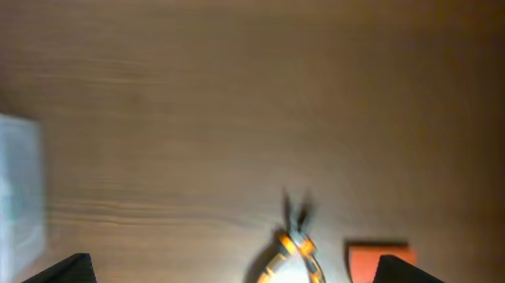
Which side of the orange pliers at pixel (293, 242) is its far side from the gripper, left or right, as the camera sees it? right
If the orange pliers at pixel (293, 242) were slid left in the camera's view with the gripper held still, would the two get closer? yes
